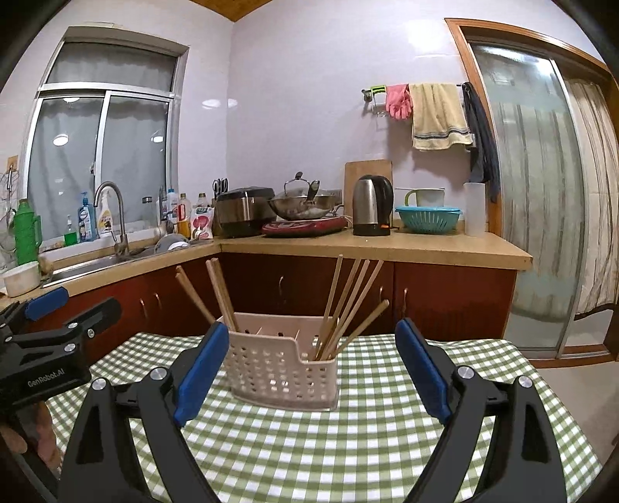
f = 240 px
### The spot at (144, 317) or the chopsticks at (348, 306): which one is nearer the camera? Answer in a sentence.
The closer one is the chopsticks at (348, 306).

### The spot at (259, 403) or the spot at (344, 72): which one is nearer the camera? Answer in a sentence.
The closer one is the spot at (259, 403).

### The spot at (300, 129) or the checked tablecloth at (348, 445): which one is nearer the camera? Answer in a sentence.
The closer one is the checked tablecloth at (348, 445).

